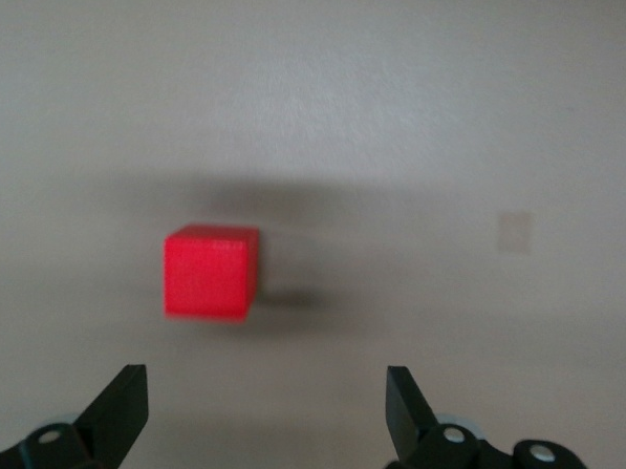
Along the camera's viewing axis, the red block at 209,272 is 22.6 cm out.
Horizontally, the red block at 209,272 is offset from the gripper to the left.
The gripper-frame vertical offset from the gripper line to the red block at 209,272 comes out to 2.9 cm up.
